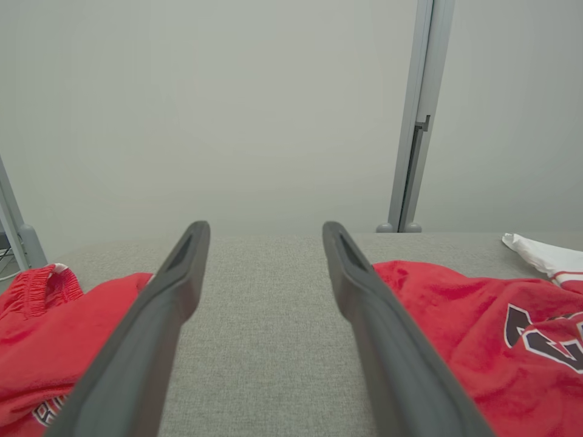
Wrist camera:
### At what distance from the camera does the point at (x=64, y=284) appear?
~329 mm

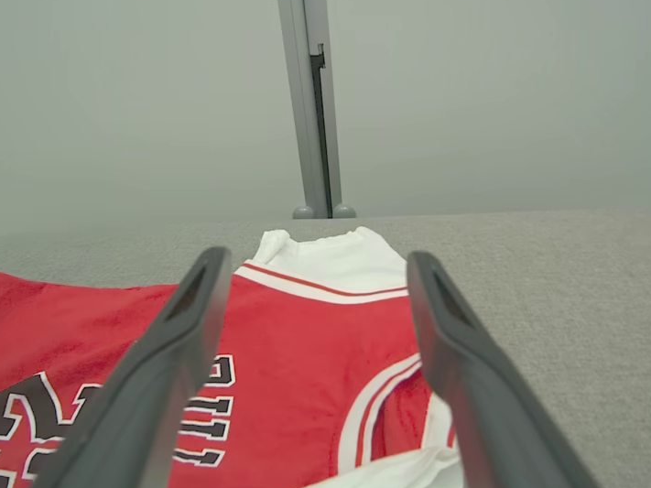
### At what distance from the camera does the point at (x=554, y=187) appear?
~700 mm

